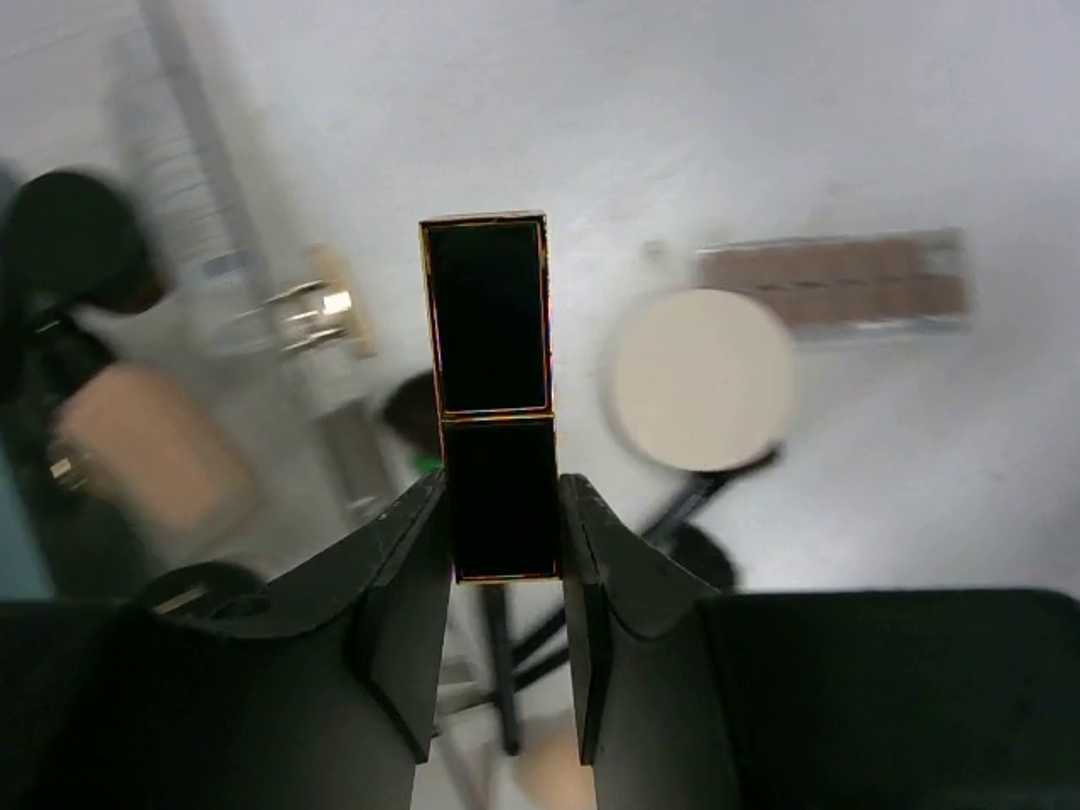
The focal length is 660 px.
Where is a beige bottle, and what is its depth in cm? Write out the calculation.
Pixel: (132, 431)
Opposite edges: (98, 493), (172, 378)
Apparent span = √((172 - 98)² + (493 - 378)²) = 137 px
Actual span ≈ 4.6 cm
Distance from the camera = focal length × actual span / apparent span = 660 × 4.6 / 137 = 22.2 cm
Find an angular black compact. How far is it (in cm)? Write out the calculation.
Pixel: (485, 260)
Opposite edges: (482, 214), (502, 580)
Apparent span = √((502 - 482)² + (580 - 214)²) = 367 px
Actual span ≈ 7.3 cm
Distance from the camera = focal length × actual span / apparent span = 660 × 7.3 / 367 = 13.1 cm
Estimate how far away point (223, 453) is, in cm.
22.4
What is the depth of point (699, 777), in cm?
4.1
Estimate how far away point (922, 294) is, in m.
0.320
